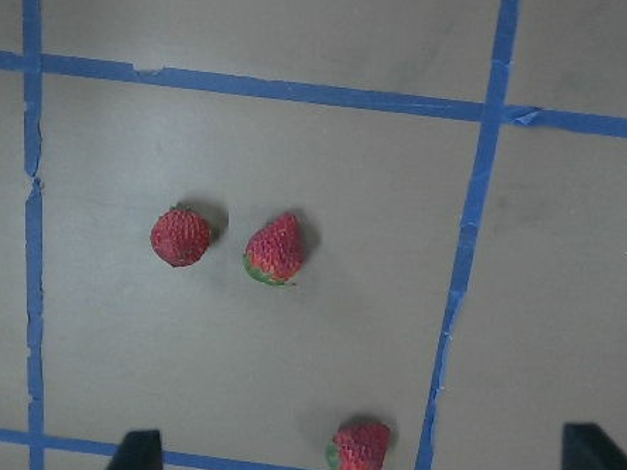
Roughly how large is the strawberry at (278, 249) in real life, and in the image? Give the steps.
Actual span ≈ 3.4 cm
Edge pixels: (252, 276), (298, 230)
Apparent span = √((298 - 252)² + (276 - 230)²) = 65 px
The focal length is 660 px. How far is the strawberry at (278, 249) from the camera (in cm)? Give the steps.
Distance from the camera = focal length × actual span / apparent span = 660 × 3.4 / 65 = 34.5 cm
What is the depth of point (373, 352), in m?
0.382
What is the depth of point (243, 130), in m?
0.349
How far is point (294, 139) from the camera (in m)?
0.349
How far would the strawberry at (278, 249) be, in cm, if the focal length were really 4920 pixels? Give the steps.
Distance from the camera = focal length × actual span / apparent span = 4920 × 3.4 / 65 = 257.4 cm
